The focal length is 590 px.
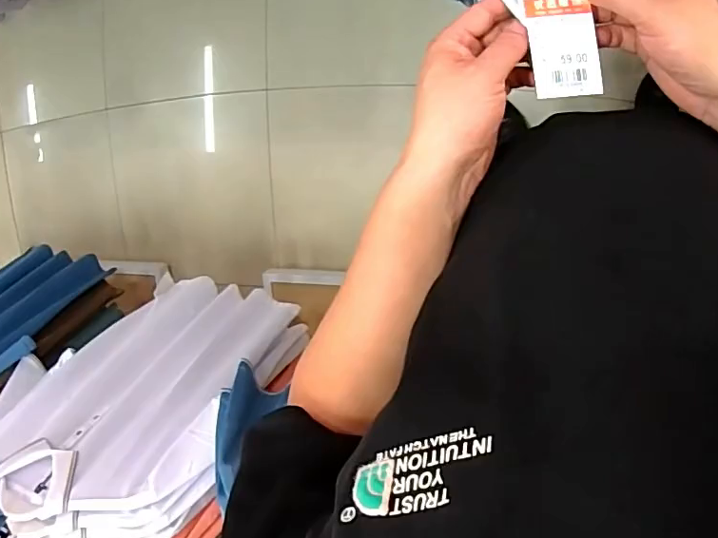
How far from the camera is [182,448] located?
2.831ft

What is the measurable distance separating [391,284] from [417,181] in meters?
0.07

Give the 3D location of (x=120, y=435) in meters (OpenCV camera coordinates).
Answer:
(-0.408, 0.255, 0.891)

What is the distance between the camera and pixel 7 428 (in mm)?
899

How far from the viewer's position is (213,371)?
105.6 cm

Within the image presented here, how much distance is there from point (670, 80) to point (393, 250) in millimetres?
220

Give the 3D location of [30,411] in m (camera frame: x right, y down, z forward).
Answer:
(-0.627, 0.227, 0.946)

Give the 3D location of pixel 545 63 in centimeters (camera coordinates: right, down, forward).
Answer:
(11.8, -14.4, 36.6)

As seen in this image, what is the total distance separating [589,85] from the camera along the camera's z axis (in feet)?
1.19

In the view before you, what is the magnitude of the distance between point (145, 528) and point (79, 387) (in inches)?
13.75

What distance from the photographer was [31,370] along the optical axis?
105.8 cm

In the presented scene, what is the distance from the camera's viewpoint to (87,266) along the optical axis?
1501mm

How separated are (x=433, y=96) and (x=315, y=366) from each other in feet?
0.67

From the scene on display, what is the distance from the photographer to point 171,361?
42.50 inches

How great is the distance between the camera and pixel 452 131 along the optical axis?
0.36m

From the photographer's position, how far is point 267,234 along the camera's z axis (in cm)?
173.6
